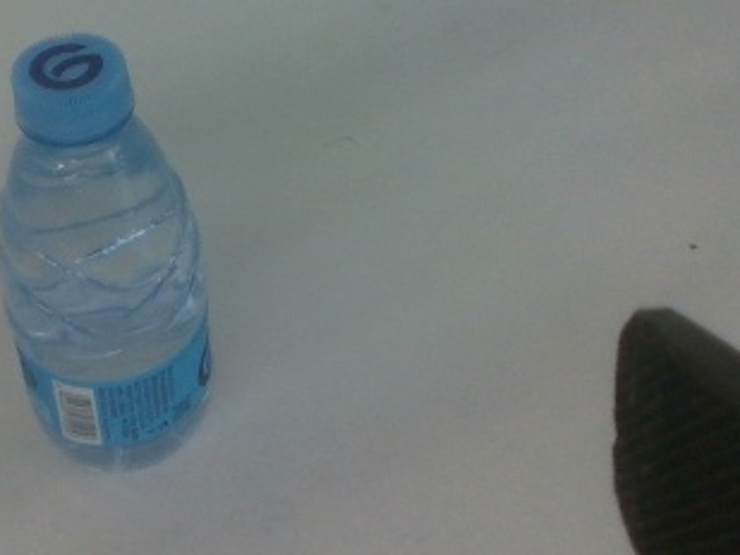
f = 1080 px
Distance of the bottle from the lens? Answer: The z-distance from the camera to the bottle is 12.2 inches.
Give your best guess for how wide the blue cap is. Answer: The width across the blue cap works out to 1.2 inches.
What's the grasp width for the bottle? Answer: The width of the bottle is 2.3 inches.
